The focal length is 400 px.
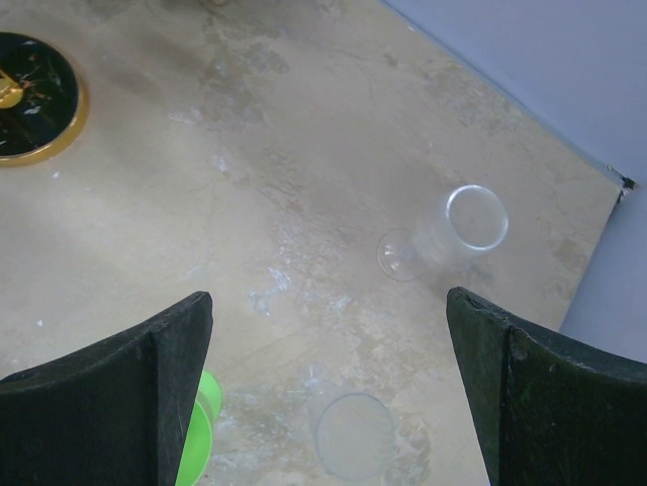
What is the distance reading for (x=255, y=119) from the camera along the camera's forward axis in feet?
1.67

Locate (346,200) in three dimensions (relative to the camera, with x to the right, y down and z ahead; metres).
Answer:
(0.021, -0.061, 0.513)

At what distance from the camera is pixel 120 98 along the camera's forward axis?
480 mm

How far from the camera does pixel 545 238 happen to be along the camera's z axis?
0.56m

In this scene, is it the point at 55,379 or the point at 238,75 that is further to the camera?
the point at 238,75

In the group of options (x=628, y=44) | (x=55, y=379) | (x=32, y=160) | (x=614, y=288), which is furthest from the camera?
(x=614, y=288)

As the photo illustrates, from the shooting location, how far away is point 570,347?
8.6cm

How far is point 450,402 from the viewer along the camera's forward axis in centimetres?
49.0

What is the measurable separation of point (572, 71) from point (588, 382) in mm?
616

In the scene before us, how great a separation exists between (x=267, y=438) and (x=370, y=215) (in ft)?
0.96

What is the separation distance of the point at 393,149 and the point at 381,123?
0.134ft

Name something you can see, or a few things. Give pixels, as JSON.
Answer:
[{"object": "clear glass", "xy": [445, 234]}]

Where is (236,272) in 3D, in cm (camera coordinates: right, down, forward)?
(-11.1, 2.9, 46.8)

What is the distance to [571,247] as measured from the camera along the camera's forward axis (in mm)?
570

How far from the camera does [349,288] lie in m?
0.49

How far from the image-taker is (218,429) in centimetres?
43.2

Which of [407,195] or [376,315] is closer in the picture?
[376,315]

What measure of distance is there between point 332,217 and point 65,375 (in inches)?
17.31
